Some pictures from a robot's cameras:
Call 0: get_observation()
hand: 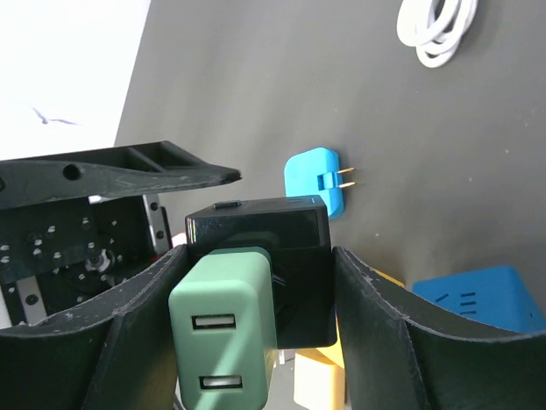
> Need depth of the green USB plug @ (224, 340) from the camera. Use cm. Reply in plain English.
About 9.9 cm.
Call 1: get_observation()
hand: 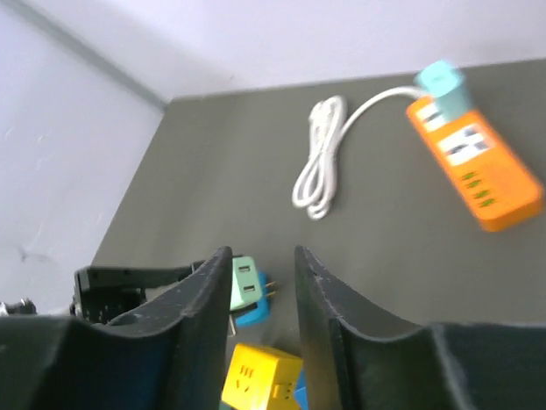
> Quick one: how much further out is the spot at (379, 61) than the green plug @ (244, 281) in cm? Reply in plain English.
The spot at (379, 61) is 14.3 cm farther back.
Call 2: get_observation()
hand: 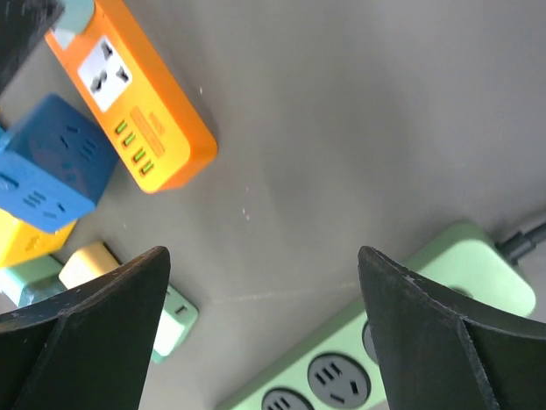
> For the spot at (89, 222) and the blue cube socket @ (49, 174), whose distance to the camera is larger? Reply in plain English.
That's the spot at (89, 222).
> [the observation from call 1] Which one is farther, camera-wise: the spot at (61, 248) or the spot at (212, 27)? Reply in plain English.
Looks like the spot at (61, 248).
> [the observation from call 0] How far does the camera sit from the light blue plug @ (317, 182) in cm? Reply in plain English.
Maybe 31.0 cm.
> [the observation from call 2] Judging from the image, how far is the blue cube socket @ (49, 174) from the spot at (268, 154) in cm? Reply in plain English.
~13.1 cm
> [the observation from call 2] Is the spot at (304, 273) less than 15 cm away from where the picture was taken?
no
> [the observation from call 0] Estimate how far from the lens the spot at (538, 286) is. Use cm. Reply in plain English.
That's 20.7 cm.
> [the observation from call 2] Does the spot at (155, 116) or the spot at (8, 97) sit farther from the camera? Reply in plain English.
The spot at (8, 97) sits farther back.
